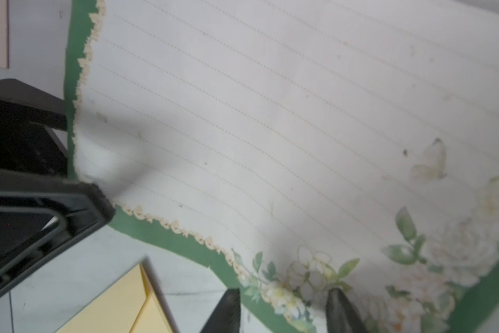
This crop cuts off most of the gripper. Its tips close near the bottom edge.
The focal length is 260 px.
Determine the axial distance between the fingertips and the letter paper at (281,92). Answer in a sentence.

The approach-axis offset between the TCP and the letter paper at (281,92) is 3.4 cm.

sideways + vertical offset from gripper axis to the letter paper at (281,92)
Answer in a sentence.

The alignment correction needed for the letter paper at (281,92) in gripper coordinates is 0.1 cm left and 6.4 cm up.

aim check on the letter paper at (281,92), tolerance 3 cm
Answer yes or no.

no

